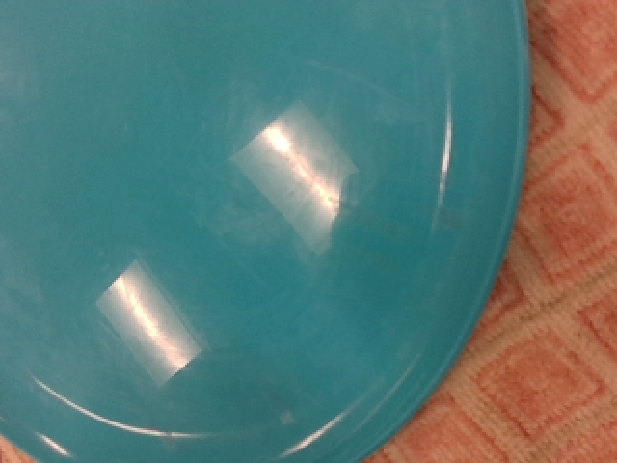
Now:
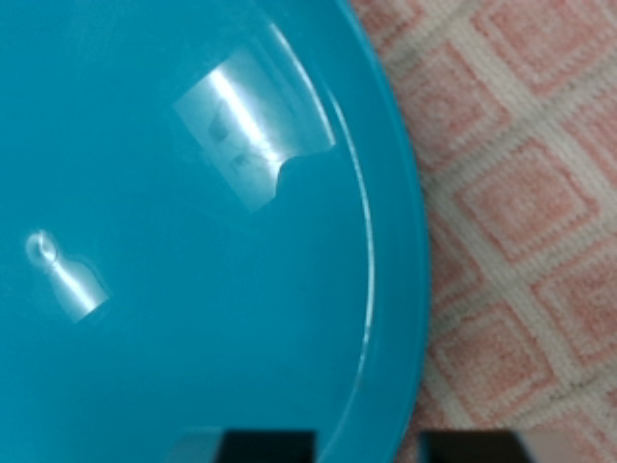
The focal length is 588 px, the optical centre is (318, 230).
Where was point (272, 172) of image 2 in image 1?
moved
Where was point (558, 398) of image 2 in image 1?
[527, 316]
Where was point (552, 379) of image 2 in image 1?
[520, 298]
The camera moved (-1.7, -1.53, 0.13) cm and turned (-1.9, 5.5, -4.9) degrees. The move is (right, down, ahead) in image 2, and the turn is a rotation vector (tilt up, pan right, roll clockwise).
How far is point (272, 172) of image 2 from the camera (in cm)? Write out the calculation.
Match in image 1: it moved, so can't triangulate
Depth ≈ 11.6 cm
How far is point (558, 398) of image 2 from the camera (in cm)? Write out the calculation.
Match in image 1: (527, 316)
Lens distortion: small
With the camera's turn undone = (527, 316) rotated by (1.9, -5.5, 4.9) degrees = (458, 309)
Parallax in x = 458 − 558 = -100 px
Pixels from centre = 458 − 318 = 140 px
Depth = (focal length × move right − pixels from centre × move ahead) / parallax = (588 × (-1.7) − 140 × 0.13) / (-100) = (-999.6 − 18.2) / (-100) = -1017.8 / (-100) = 10.2 cm
